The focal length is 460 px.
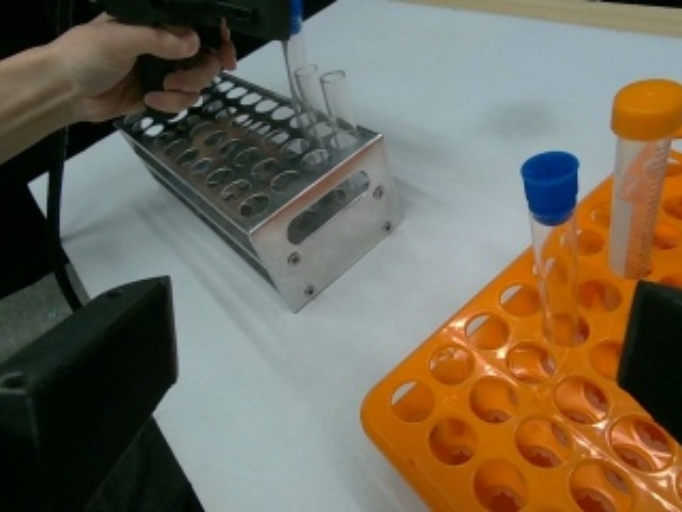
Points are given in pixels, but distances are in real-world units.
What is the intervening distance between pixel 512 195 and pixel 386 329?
13.3 centimetres

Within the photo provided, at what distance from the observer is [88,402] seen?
0.212 ft

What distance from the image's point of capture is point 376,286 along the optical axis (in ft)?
0.974

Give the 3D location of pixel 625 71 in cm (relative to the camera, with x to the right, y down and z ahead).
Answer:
(23.6, -15.3, 37.7)

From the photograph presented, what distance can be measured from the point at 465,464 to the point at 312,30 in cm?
60.8

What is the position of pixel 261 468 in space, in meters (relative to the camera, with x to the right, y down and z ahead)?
(-0.041, 0.109, 0.238)

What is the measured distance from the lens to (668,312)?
73 mm

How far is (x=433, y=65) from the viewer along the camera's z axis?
0.471 m

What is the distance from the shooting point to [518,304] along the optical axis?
20.7cm

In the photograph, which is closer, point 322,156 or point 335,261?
point 322,156

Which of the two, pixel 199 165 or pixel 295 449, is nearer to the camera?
pixel 295 449

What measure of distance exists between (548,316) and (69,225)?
445mm

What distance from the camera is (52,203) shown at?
0.441 metres

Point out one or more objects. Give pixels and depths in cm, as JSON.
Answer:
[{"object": "metal rack", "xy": [261, 182], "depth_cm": 27.8}, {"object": "orange rack", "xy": [589, 417], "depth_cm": 16.9}]

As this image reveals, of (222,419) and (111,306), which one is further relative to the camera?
(222,419)

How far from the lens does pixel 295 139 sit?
0.300 metres

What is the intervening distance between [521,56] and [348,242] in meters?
0.281

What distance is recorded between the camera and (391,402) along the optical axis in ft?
0.626
